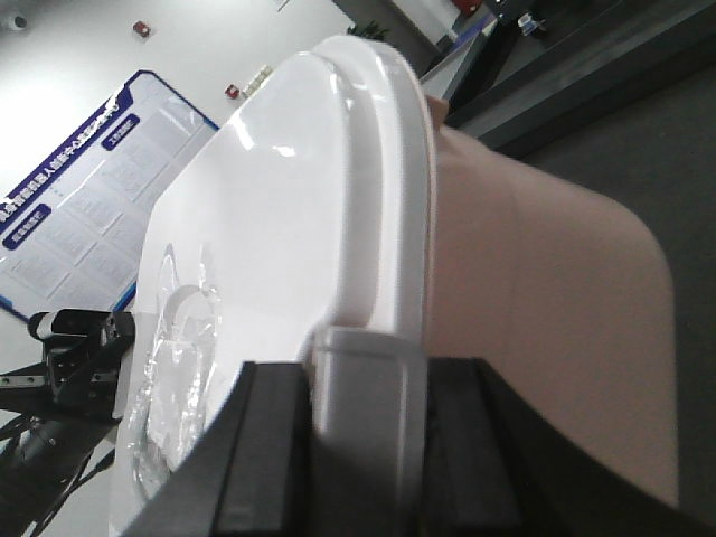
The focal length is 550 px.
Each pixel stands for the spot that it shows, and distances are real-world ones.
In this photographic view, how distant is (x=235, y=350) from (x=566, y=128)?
0.876m

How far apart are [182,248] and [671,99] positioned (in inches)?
27.59

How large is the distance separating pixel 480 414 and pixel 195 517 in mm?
45

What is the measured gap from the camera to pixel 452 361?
10.4cm

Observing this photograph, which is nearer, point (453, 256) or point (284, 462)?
point (284, 462)

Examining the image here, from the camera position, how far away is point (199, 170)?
24.4 cm

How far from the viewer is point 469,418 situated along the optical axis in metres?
0.089

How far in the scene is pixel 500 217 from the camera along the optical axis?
0.152 meters

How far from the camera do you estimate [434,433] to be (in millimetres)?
89

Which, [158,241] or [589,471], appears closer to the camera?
[589,471]

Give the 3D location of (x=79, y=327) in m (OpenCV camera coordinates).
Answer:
(-0.229, 0.063, 0.460)

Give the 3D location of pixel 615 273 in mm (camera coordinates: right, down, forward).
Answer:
(84, 8, 181)

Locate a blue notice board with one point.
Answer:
(79, 214)

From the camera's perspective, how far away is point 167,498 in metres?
0.073

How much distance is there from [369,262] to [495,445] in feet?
0.152

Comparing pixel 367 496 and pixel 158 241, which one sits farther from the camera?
pixel 158 241

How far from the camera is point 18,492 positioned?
0.439m

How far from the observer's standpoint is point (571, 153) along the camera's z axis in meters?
0.827
